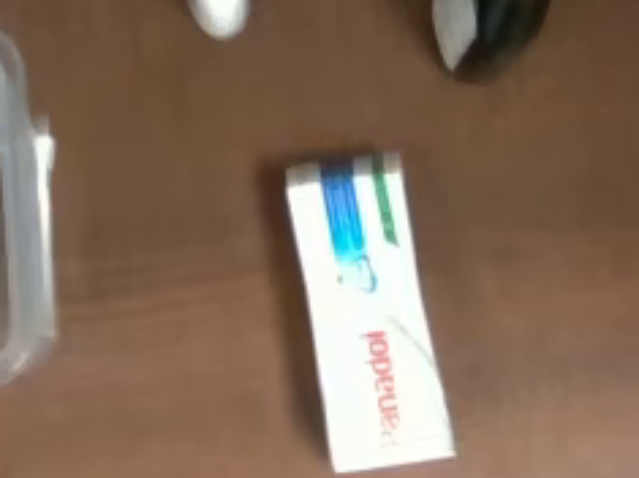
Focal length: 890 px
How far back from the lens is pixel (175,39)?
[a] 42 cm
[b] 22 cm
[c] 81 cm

[a] 42 cm

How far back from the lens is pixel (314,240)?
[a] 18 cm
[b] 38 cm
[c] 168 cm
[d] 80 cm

[b] 38 cm

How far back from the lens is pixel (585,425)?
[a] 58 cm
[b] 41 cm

[b] 41 cm

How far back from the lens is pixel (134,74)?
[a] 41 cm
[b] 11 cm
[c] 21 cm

[a] 41 cm

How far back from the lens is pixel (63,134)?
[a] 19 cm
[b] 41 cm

[b] 41 cm

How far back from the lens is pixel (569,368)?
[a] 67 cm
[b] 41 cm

[b] 41 cm

